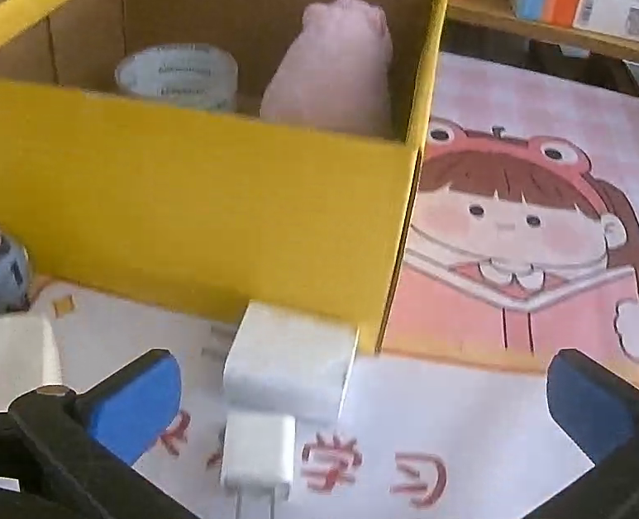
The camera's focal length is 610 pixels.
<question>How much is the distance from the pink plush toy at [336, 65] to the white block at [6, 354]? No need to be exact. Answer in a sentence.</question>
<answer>It comes to 232 millimeters.</answer>
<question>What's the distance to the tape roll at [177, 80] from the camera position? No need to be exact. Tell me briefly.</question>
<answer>Somewhere near 426 millimeters.</answer>
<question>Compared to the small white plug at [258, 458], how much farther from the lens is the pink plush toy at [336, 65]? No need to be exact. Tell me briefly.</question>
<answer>Looks like 114 millimeters.</answer>
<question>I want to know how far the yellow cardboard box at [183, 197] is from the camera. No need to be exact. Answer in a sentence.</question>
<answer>I'd estimate 245 millimeters.</answer>
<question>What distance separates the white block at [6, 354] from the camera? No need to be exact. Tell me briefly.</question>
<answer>Maybe 240 millimeters.</answer>
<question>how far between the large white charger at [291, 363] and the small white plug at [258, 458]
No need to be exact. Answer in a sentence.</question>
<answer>I'd say 46 millimeters.</answer>
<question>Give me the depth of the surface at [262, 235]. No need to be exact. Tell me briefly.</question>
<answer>Maybe 250 millimeters.</answer>
